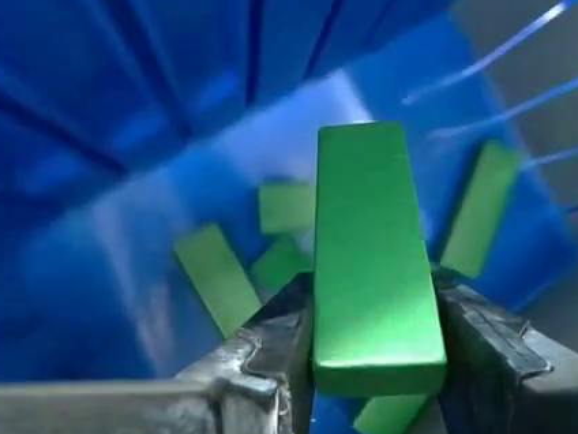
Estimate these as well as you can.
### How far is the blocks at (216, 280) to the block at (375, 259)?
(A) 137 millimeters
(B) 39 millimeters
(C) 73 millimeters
(A) 137 millimeters

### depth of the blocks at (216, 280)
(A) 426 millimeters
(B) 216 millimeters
(B) 216 millimeters

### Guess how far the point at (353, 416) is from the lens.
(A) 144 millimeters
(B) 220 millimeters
(B) 220 millimeters

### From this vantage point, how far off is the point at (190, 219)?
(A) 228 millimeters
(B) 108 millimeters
(A) 228 millimeters

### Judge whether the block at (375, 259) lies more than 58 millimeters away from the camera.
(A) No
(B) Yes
(B) Yes

